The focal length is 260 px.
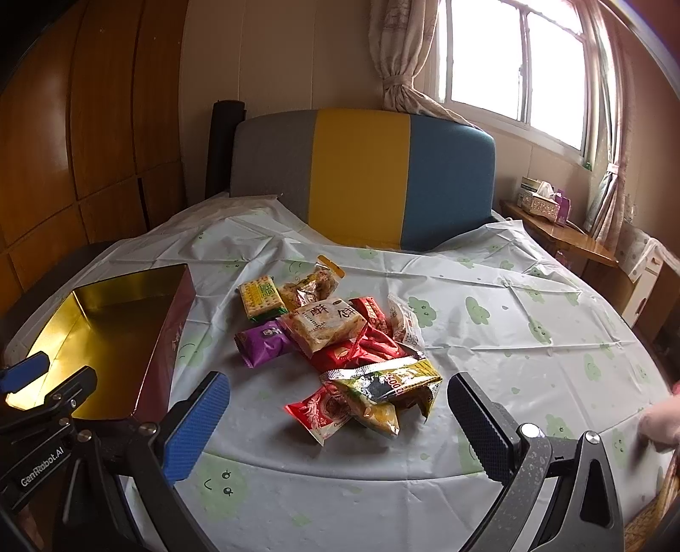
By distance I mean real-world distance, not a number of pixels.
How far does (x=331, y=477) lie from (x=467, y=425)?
144 millimetres

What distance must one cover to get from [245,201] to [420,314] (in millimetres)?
758

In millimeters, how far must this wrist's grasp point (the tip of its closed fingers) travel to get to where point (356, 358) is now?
137

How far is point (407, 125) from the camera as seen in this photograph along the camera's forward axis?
0.829 metres

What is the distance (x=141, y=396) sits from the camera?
0.160m

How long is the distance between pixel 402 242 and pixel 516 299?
639 mm

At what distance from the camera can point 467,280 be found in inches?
17.53

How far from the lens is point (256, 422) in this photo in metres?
0.212

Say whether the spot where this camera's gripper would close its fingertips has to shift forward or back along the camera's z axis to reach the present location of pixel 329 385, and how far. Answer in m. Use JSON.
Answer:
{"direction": "forward", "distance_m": 0.095}

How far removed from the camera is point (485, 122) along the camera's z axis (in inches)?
37.56

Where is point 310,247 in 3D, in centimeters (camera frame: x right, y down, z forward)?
(-5.4, -10.0, 51.8)

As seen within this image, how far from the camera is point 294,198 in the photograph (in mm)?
987

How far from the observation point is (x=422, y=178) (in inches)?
34.94

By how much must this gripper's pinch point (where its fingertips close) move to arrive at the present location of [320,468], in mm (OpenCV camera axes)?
(-15, 105, 53)

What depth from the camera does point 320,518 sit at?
144 mm

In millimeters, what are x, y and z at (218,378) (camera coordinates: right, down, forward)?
(-51, 35, 99)

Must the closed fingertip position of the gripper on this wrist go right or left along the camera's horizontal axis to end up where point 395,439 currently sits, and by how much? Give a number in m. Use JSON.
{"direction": "right", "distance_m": 0.050}

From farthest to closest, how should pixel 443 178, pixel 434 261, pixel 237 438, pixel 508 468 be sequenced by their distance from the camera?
pixel 443 178 > pixel 434 261 > pixel 237 438 > pixel 508 468

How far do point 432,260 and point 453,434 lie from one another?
14.43 inches

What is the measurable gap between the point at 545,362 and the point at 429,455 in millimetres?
239

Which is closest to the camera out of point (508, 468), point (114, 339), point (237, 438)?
point (508, 468)

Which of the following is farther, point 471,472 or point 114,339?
point 114,339

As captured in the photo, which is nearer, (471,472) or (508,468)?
(508,468)

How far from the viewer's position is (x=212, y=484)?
0.155m

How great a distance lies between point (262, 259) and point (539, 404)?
48.5cm

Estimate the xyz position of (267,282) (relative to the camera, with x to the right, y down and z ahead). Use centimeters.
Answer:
(-10.2, -2.1, 36.9)

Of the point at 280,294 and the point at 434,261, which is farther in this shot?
the point at 434,261
